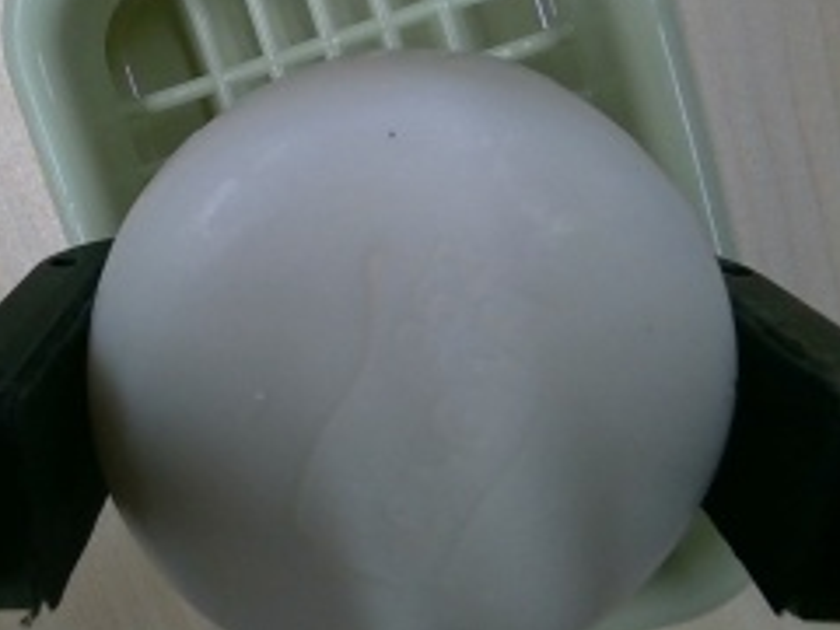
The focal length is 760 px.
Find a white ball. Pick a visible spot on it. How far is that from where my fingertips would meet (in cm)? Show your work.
Where the fingertips would meet: at (370, 274), depth ≈ 11.2 cm
White ball: at (411, 341), depth ≈ 6.6 cm
Forward = object depth - fingertip depth = 6.6 - 11.2 = -4.6 cm
Right of the fingertips ≈ 0.0 cm
Down from the fingertips ≈ 0.3 cm
Distance = √(forward² + right² + down²) = √((-4.6)² + 0.0² + 0.3²) = 4.6 cm
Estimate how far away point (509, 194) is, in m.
0.07
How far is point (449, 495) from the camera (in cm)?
6.7
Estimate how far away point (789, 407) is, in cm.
7.1
